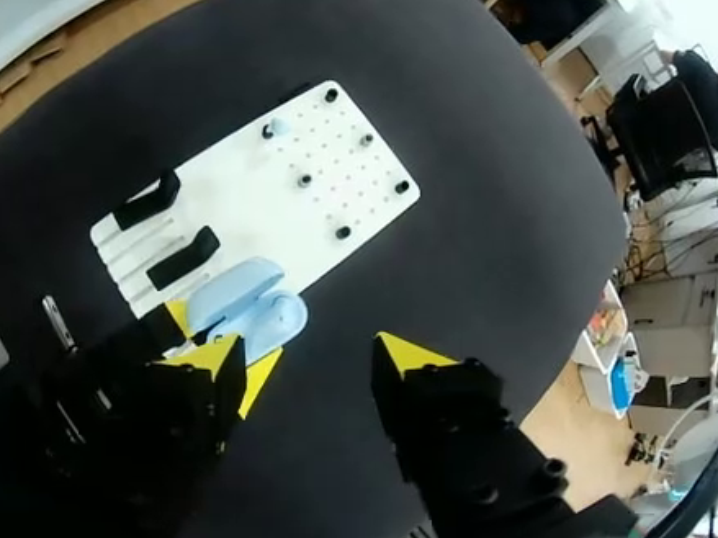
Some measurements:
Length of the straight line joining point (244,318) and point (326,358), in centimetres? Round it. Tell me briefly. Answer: Looks like 18 centimetres.
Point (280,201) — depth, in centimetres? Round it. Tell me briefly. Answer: The camera is 31 centimetres from point (280,201).
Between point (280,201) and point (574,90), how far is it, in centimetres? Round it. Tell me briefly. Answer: I get 229 centimetres.
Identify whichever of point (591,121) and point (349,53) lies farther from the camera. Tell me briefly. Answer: The more distant is point (591,121).
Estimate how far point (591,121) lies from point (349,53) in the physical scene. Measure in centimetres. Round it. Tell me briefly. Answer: roughly 184 centimetres
